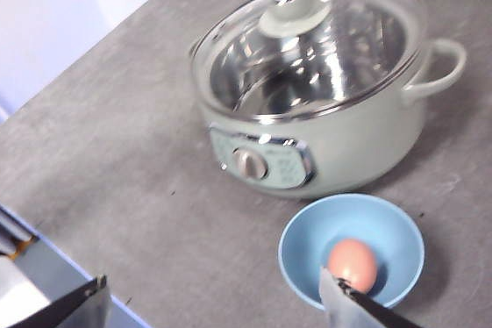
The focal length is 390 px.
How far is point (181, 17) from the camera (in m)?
0.83
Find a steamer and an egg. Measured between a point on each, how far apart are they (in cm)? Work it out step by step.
Steamer: pixel (325, 157), depth ≈ 37.8 cm
Egg: pixel (352, 260), depth ≈ 35.7 cm
Difference across the image ≈ 9.7 cm
Depth difference = 37.8 − 35.7 = 2.1 cm
Distance = √(difference across the image² + depth difference²) = √(9.7² + 2.1²) = 9.9 cm
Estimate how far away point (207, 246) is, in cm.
46.2
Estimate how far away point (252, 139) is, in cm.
38.5
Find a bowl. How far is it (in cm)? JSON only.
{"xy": [298, 254], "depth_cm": 38.7}
